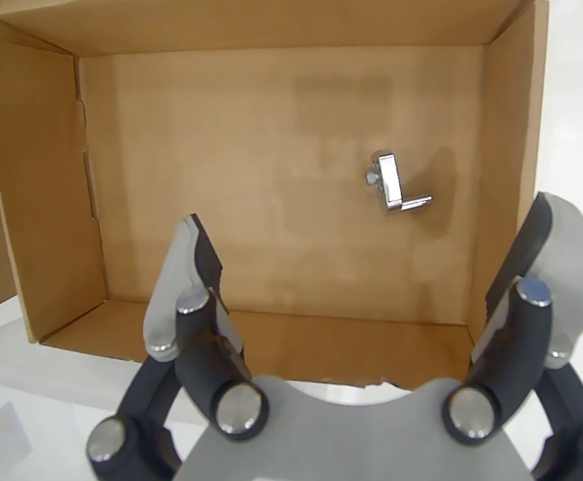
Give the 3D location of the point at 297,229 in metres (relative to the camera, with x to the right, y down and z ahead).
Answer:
(0.008, -0.009, 0.241)

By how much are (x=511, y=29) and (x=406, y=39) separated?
0.06 metres

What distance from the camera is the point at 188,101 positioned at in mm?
233

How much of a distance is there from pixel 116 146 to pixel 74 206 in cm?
5.5

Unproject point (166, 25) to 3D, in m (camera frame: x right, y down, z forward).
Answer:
(-0.076, -0.131, 0.188)

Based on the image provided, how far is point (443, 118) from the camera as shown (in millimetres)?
190

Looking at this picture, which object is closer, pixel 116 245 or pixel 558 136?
pixel 558 136

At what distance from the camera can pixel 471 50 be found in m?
0.17

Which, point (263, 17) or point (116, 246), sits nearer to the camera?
point (263, 17)

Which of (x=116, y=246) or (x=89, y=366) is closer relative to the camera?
(x=116, y=246)

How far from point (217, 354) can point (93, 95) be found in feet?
0.85

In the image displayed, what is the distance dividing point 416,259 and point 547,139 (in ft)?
0.40

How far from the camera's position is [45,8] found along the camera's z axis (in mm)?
177

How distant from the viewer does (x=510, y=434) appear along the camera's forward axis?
247 millimetres

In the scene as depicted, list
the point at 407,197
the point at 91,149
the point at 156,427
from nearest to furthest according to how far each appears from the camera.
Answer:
the point at 156,427 → the point at 407,197 → the point at 91,149

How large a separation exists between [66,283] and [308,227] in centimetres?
18.8

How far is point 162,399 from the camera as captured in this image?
9.2cm

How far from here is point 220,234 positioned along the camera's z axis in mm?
258

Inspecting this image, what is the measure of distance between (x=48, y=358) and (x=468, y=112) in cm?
43.9

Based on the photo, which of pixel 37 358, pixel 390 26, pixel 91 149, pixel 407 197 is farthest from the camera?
pixel 37 358

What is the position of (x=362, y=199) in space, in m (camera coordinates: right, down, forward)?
(0.054, -0.029, 0.221)

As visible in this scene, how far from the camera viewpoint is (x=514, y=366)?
2.50 inches

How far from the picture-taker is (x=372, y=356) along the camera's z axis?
0.21 meters
